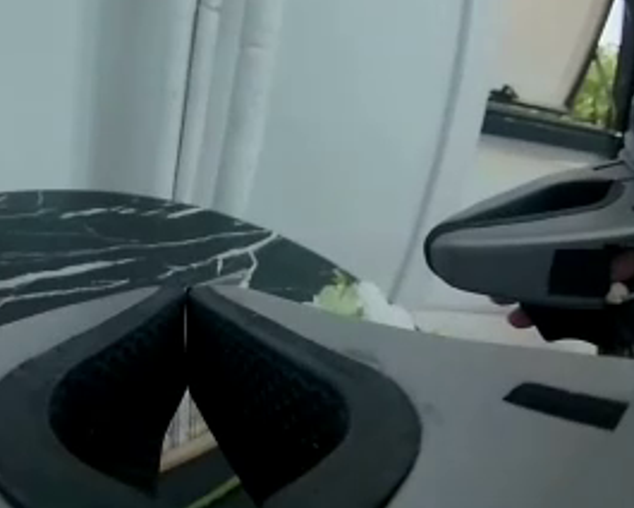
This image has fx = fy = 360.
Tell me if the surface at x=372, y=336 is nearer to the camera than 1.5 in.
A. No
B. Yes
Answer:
A
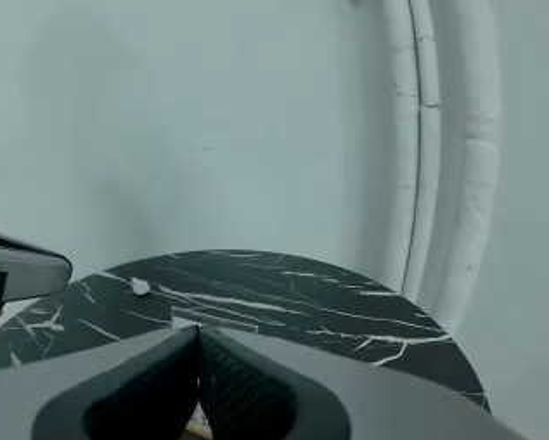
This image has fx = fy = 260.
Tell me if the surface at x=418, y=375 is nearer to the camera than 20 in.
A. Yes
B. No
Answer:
A
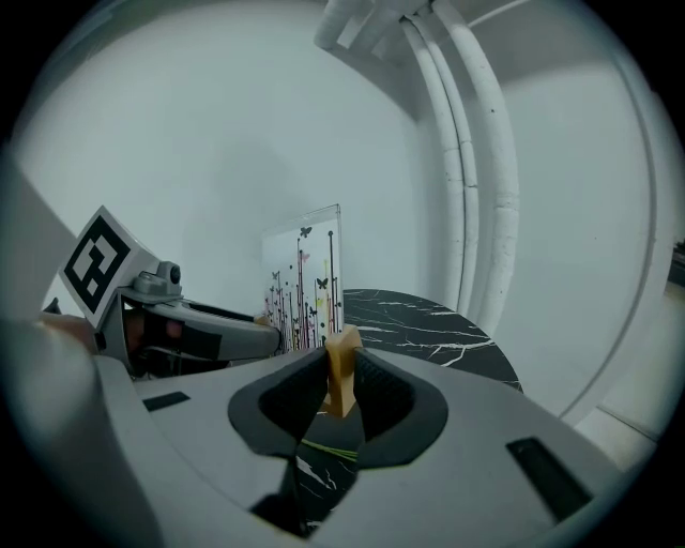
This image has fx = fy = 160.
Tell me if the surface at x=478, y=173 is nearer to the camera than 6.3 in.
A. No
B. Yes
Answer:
A
